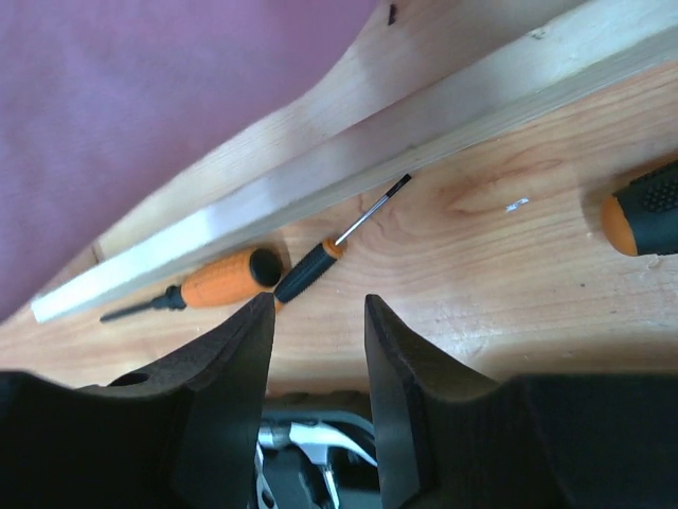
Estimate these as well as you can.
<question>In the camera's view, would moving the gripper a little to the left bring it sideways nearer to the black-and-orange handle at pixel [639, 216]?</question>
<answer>no</answer>
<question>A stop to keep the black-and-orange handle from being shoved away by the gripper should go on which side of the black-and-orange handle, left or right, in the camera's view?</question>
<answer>right</answer>
